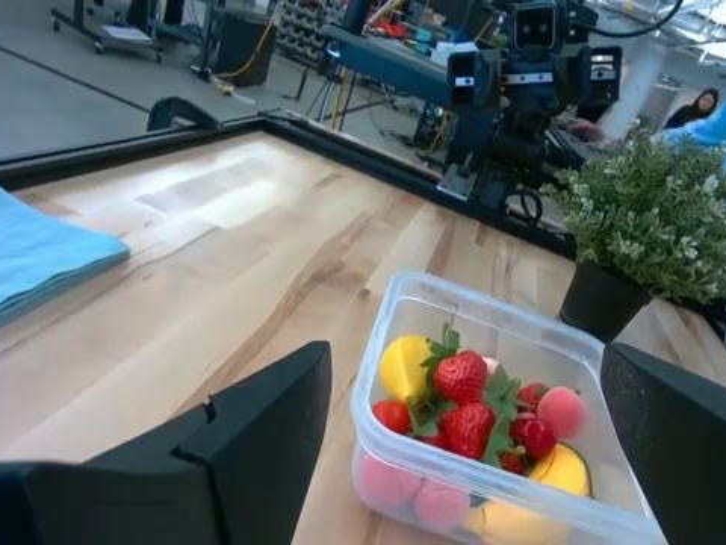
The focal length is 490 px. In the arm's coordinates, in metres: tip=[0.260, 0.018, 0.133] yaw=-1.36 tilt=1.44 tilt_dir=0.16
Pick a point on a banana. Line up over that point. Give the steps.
Banana: pixel (505, 524)
Going straight down, the gripper lands: below the image
Gap right in the image ≈ 0.083 m
Gap up in the image ≈ 0.072 m
Image right, in the arm's axes = (cos(yaw), sin(yaw)) = (cos(-1.36), sin(-1.36)) = (0.209, -0.978)
Image up, in the arm's axes = (-sin(yaw), cos(yaw)) = (0.978, 0.209)
Move = gap right × image right + gap up × image up = 0.083 × (0.209, -0.978) + 0.072 × (0.978, 0.209) = (0.088, -0.066) m
Goal = tip + move = (0.260, 0.018) + (0.088, -0.066) = (0.348, -0.048) m
Length of the move = √(0.088² + (-0.066)²) = 0.110 m
Lined up already (within 0.02 m)? 0.110 ≥ 0.02, so no
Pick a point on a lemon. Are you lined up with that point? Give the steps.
Lemon: pixel (409, 350)
Going straight down, the gripper lands: below the image
Gap right in the image ≈ 0.022 m
Gap up in the image ≈ 0.170 m
Image right, in the arm's axes = (cos(yaw), sin(yaw)) = (cos(-1.36), sin(-1.36)) = (0.209, -0.978)
Image up, in the arm's axes = (-sin(yaw), cos(yaw)) = (0.978, 0.209)
Move = gap right × image right + gap up × image up = 0.022 × (0.209, -0.978) + 0.170 × (0.978, 0.209) = (0.171, 0.014) m
Goal = tip + move = (0.260, 0.018) + (0.171, 0.014) = (0.431, 0.032) m
Length of the move = √(0.171² + 0.014²) = 0.172 m
Lined up (within 0.02 m)? 0.172 ≥ 0.02, so no
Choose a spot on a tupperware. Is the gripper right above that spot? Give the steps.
Tupperware: pixel (546, 353)
Going straight down, the gripper lands: below the image
Gap right in the image ≈ 0.129 m
Gap up in the image ≈ 0.212 m
Image right, in the arm's axes = (cos(yaw), sin(yaw)) = (cos(-1.36), sin(-1.36)) = (0.209, -0.978)
Image up, in the arm's axes = (-sin(yaw), cos(yaw)) = (0.978, 0.209)
Move = gap right × image right + gap up × image up = 0.129 × (0.209, -0.978) + 0.212 × (0.978, 0.209) = (0.234, -0.082) m
Goal = tip + move = (0.260, 0.018) + (0.234, -0.082) = (0.494, -0.064) m
Length of the move = √(0.234² + (-0.082)²) = 0.248 m
Lined up (within 0.02 m)? 0.248 ≥ 0.02, so no
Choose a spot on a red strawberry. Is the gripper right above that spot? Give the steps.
Red strawberry: pixel (462, 370)
Going straight down, the gripper lands: below the image
Gap right in the image ≈ 0.052 m
Gap up in the image ≈ 0.145 m
Image right, in the arm's axes = (cos(yaw), sin(yaw)) = (cos(-1.36), sin(-1.36)) = (0.209, -0.978)
Image up, in the arm's axes = (-sin(yaw), cos(yaw)) = (0.978, 0.209)
Move = gap right × image right + gap up × image up = 0.052 × (0.209, -0.978) + 0.145 × (0.978, 0.209) = (0.153, -0.021) m
Goal = tip + move = (0.260, 0.018) + (0.153, -0.021) = (0.413, -0.003) m
Length of the move = √(0.153² + (-0.021)²) = 0.154 m
Lined up (within 0.02 m)? 0.154 ≥ 0.02, so no
